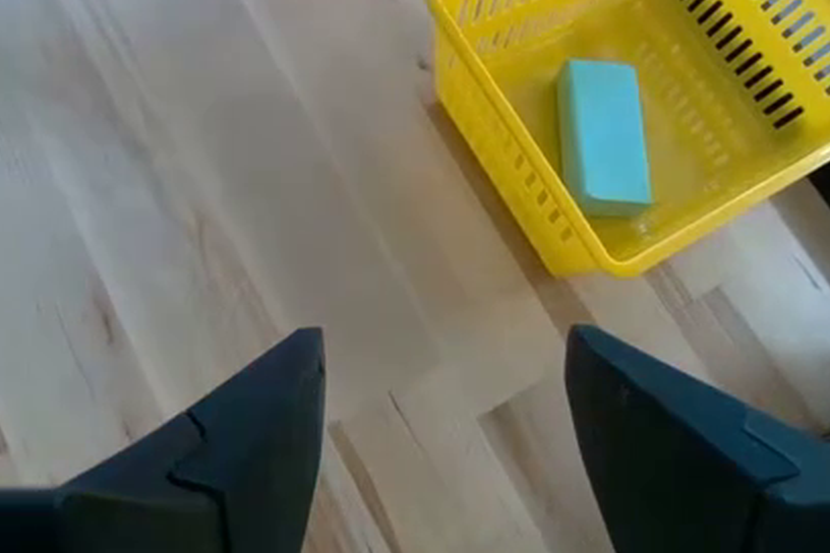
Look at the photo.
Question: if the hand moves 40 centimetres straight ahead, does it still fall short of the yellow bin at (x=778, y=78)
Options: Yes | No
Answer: No

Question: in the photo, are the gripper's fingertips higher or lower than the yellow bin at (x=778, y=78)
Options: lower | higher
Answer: lower

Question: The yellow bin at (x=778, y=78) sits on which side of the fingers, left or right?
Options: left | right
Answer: right

